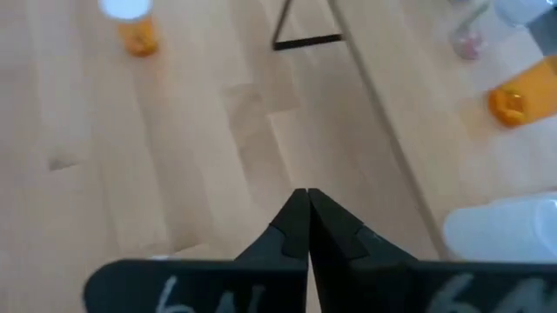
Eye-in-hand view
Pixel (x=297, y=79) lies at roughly 37.7 cm from the camera.
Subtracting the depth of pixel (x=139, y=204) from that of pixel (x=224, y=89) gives 6.0 cm.
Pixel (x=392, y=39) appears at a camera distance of 23.5 cm.
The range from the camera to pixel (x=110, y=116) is 30.9 cm.
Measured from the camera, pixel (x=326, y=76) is 38.9 cm away.
